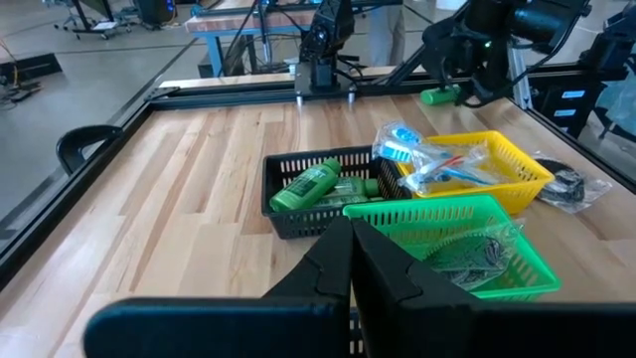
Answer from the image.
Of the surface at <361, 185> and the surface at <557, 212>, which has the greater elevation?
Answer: The surface at <361, 185> is higher.
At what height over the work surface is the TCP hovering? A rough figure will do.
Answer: The drop is 0.19 m.
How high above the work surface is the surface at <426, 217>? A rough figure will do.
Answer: Its height is 0.04 m.
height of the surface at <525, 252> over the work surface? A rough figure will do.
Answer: Its height is 0.05 m.
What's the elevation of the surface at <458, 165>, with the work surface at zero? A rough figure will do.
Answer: Its height is 0.06 m.
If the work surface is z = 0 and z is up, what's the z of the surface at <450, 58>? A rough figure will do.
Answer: It's 0.12 m up.
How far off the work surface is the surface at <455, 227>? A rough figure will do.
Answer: It's 0.02 m up.
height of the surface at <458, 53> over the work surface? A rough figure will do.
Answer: Its height is 0.12 m.
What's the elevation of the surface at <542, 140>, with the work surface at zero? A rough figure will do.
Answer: Its height is 0.00 m.
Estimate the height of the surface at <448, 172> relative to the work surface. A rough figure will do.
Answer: It's 0.06 m up.
